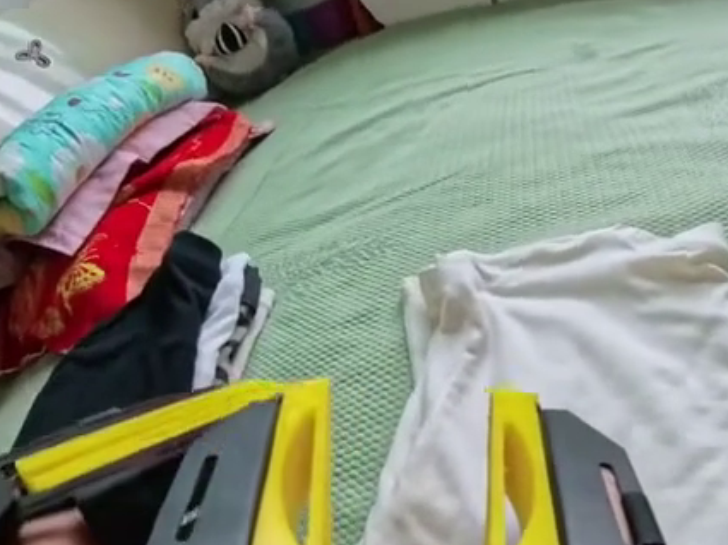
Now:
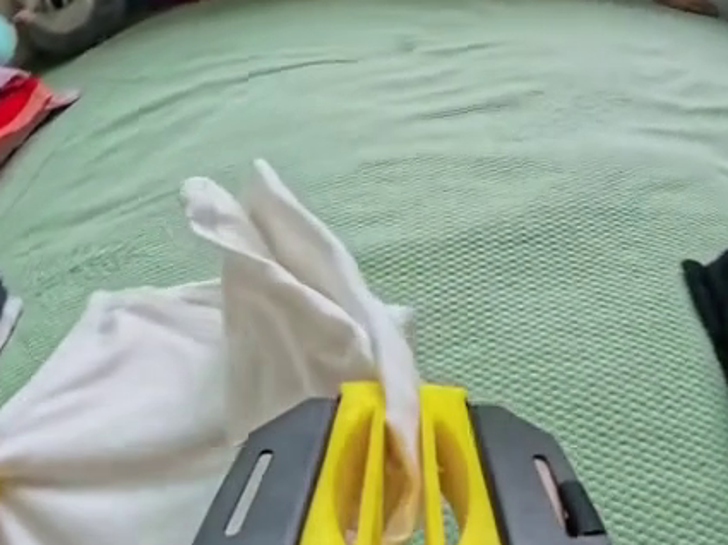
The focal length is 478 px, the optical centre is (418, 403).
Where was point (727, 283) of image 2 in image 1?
out of view
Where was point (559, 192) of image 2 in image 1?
out of view
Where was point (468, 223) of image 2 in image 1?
[706, 200]
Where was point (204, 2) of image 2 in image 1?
[371, 36]
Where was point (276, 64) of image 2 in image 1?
[470, 80]
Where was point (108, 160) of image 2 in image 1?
[330, 173]
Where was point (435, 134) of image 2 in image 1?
[649, 126]
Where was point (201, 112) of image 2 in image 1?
[412, 126]
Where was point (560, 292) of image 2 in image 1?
out of view
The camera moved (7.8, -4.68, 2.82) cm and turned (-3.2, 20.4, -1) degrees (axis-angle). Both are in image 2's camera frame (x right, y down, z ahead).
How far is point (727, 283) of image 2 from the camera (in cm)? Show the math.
Match in image 1: out of view, so can't triangulate
Depth ≈ 28.9 cm
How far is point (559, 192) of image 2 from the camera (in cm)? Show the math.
Match in image 1: out of view, so can't triangulate
Depth ≈ 41.3 cm
